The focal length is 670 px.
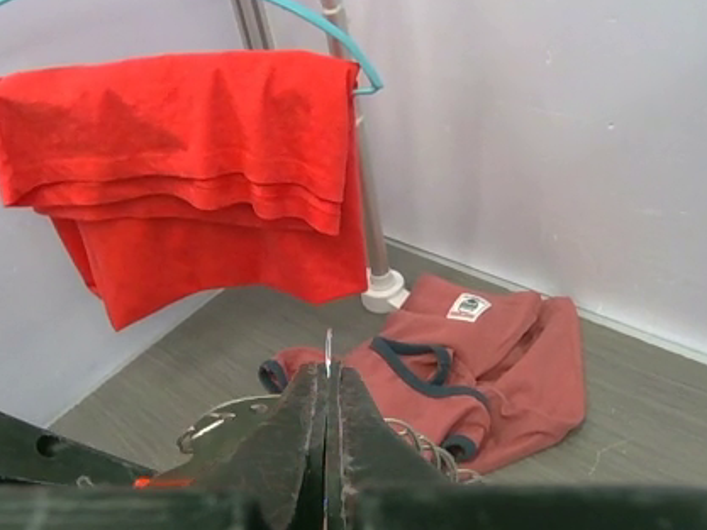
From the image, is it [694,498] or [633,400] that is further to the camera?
[633,400]

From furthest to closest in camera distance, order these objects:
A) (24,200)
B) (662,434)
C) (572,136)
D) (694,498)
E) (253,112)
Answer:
(572,136), (662,434), (24,200), (253,112), (694,498)

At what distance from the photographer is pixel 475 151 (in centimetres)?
78.6

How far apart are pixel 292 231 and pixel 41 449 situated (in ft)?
1.452

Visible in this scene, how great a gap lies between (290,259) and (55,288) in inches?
13.40

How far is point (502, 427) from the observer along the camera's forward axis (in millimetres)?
652

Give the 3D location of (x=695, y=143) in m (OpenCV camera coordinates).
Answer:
(0.306, -0.108, 0.605)

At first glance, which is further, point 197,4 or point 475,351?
point 197,4

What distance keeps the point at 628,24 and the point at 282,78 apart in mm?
304

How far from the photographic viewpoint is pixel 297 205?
594 millimetres

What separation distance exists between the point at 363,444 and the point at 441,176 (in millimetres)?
770

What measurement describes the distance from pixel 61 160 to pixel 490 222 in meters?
0.494

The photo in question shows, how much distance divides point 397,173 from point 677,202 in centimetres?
36.0

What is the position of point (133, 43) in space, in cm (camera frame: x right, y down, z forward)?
(-26.2, -26.3, 79.6)

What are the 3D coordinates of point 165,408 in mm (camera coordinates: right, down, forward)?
(-224, 172, 778)

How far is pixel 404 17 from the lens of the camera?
2.446ft

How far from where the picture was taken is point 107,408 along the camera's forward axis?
795 millimetres

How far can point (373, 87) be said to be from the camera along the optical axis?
55.7 centimetres

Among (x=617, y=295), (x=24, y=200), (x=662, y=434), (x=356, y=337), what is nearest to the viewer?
(x=24, y=200)

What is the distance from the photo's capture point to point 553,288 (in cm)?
82.0

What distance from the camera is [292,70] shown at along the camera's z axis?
0.541 meters

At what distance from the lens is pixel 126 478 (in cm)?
20.9

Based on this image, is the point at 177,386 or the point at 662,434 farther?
the point at 177,386
